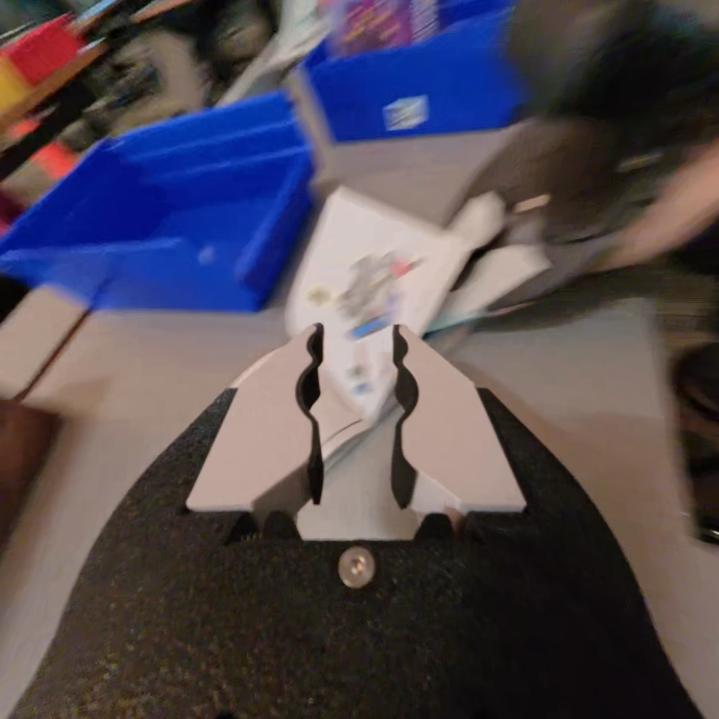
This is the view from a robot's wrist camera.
How far is the spot at pixel (574, 330) from where the picture was taken?
Options: 10.8 cm | 21.3 cm
=> 21.3 cm
Next, the distance between the spot at pixel (205, 324) and the spot at pixel (574, 330).
Options: 16.8 cm | 8.5 cm | 4.3 cm | 33.4 cm
=> 33.4 cm
distance camera the spot at pixel (580, 78)
Options: 8.1 cm | 13.5 cm
=> 8.1 cm
Give me the depth of the spot at pixel (600, 99).
Options: 25.6 cm | 9.0 cm | 15.1 cm
=> 9.0 cm
how far away is the spot at pixel (26, 196) from the camera in this shot
Options: 436.5 cm | 297.4 cm | 939.9 cm | 640.5 cm
=> 297.4 cm
Could you estimate how far the spot at pixel (708, 505) is from the camera?
Options: 121.0 cm | 16.0 cm | 61.6 cm | 31.4 cm
=> 16.0 cm
